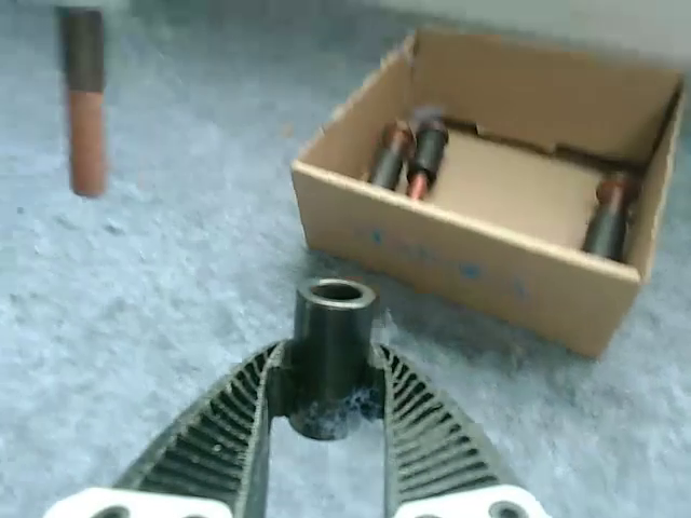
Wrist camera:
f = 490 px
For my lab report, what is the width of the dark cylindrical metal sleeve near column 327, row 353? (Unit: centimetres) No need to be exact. 2 cm
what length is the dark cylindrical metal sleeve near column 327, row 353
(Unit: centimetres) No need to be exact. 4 cm
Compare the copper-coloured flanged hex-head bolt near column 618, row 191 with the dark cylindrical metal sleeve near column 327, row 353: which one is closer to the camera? The dark cylindrical metal sleeve
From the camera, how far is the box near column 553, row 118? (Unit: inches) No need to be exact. 11 in
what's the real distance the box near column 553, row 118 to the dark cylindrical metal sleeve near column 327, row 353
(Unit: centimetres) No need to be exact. 24 cm
